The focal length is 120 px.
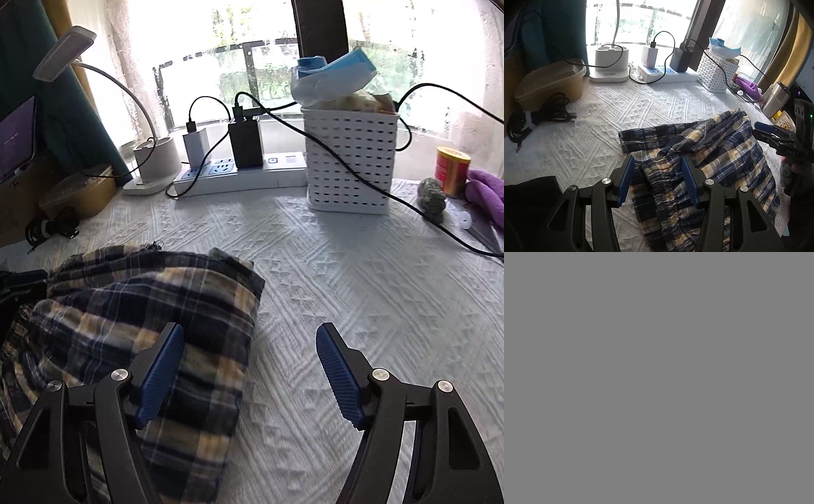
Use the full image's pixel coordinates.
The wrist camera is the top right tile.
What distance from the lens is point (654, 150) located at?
0.157m

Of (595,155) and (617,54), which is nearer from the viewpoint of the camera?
(595,155)

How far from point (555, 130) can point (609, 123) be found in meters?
0.098

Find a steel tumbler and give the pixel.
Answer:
[776,98]

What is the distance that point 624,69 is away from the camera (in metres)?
0.283

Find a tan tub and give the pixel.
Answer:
[551,83]

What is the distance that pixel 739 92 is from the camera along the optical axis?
40.6 centimetres

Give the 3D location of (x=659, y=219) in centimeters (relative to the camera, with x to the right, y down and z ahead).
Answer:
(0.1, 9.3, 9.4)

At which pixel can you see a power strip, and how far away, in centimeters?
(667, 73), 29.3 centimeters

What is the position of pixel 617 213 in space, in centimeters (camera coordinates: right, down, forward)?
(-4.7, 9.7, 10.2)

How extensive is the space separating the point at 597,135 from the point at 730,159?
181 millimetres

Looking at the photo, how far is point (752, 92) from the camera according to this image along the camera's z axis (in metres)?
0.384

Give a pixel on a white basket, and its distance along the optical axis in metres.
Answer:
(717, 72), 0.293 metres

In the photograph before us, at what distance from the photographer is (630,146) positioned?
14.8 centimetres

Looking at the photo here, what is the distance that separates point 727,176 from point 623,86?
0.852 feet

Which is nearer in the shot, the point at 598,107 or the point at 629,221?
the point at 629,221

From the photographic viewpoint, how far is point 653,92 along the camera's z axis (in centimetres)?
26.6

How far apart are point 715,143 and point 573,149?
0.189 metres

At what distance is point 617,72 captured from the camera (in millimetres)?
271

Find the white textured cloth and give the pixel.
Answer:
[624,107]

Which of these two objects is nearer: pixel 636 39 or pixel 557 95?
pixel 557 95

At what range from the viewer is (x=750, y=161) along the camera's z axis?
4.95 inches
